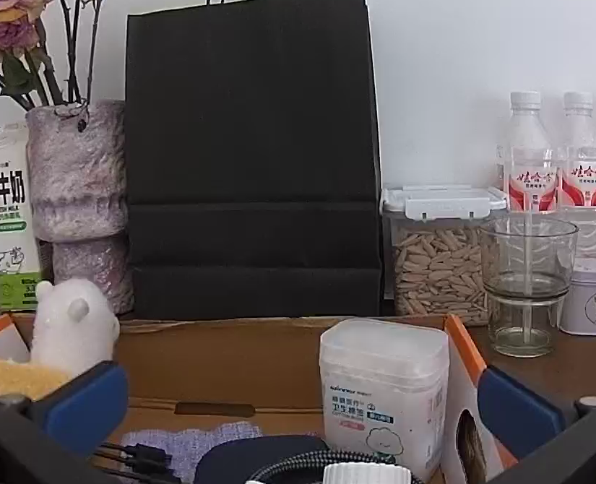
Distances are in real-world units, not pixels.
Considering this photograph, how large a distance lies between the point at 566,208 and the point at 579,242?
3.8cm

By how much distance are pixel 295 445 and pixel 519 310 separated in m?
0.25

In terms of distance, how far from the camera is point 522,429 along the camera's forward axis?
0.340 feet

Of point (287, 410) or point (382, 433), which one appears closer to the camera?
point (382, 433)

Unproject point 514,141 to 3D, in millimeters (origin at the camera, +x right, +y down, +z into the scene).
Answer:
(220, -102, 509)

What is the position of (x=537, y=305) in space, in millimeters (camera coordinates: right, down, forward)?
(197, 52, 409)

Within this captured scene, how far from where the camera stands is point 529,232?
448mm

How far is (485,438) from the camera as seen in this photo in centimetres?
22.1

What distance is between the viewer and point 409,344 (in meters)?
0.27

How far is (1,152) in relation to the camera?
1.869 feet

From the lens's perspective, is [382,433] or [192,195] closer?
[382,433]

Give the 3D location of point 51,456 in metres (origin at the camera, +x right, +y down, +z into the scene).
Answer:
(-0.036, 0.031, 0.068)

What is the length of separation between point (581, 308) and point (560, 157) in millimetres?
162

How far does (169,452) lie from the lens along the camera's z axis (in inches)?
11.79

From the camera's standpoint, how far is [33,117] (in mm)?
521

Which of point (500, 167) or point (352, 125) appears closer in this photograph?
point (352, 125)

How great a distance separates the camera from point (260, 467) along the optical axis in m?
0.25

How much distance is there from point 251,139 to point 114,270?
0.22 m

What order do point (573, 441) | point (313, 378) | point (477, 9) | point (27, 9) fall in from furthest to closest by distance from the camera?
point (477, 9) > point (27, 9) > point (313, 378) > point (573, 441)

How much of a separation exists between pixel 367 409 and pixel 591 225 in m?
0.37

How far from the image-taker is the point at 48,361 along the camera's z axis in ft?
0.95

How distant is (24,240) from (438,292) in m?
0.47

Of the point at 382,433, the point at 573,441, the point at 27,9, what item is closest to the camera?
the point at 573,441
